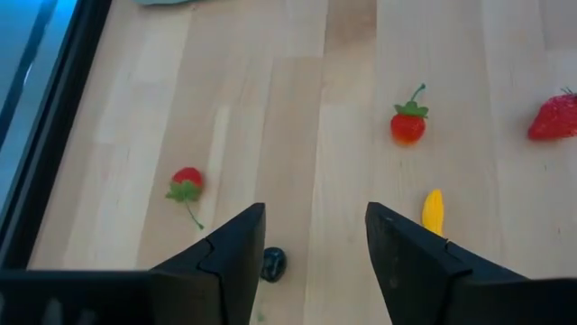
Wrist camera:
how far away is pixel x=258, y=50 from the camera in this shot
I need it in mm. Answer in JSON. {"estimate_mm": 285}
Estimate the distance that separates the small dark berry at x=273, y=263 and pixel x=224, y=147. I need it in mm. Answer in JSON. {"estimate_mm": 110}
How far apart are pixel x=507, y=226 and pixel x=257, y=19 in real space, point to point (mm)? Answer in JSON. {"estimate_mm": 286}
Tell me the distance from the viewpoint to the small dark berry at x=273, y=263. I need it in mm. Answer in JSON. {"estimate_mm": 210}
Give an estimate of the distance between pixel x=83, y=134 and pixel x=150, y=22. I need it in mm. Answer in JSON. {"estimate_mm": 137}
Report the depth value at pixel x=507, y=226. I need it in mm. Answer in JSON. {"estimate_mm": 213}
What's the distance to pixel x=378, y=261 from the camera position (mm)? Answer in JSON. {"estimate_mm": 93}
